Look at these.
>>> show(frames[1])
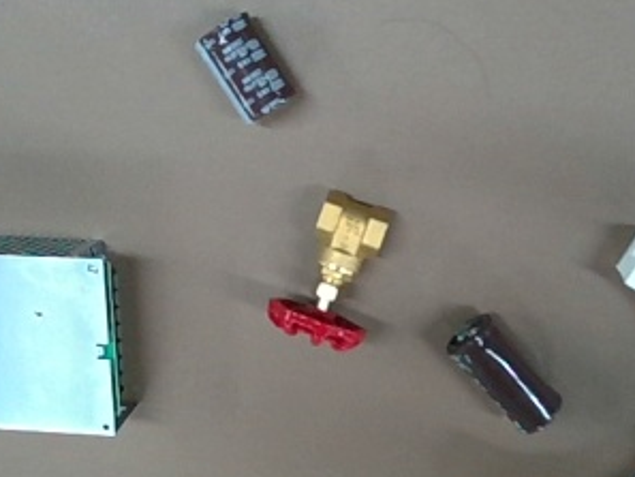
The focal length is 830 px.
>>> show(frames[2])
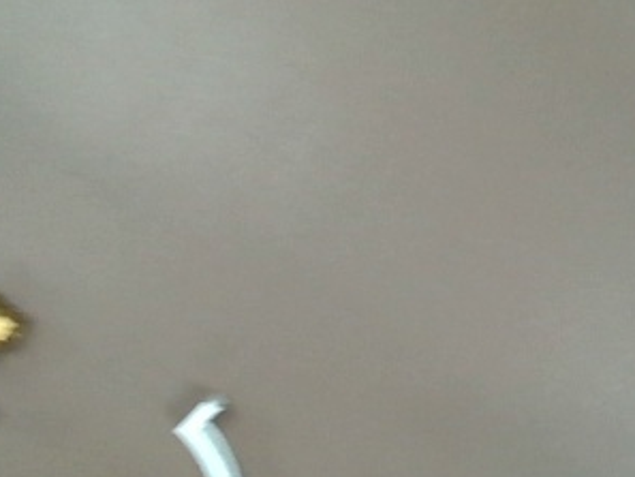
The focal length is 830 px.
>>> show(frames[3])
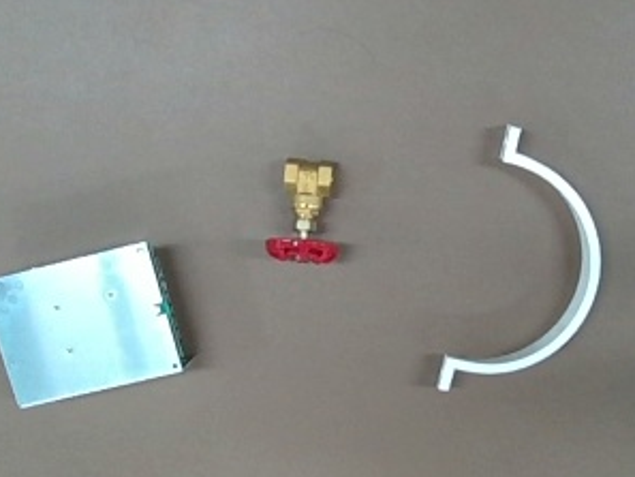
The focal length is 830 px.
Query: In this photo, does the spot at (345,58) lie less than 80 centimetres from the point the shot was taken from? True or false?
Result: True.
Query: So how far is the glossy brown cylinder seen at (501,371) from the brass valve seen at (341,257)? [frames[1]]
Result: 10.0 centimetres.
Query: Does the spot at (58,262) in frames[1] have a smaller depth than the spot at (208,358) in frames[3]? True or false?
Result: True.
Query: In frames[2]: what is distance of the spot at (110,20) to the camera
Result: 52.2 centimetres.
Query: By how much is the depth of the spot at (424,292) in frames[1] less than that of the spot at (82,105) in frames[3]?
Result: 18.3 centimetres.
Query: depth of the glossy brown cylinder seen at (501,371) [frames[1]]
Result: 41.8 centimetres.
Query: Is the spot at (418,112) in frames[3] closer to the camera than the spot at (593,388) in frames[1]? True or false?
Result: False.
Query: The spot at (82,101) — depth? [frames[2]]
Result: 52.3 centimetres.
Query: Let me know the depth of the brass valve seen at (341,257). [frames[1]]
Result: 41.4 centimetres.
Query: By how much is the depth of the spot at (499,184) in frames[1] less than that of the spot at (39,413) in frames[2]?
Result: 10.2 centimetres.
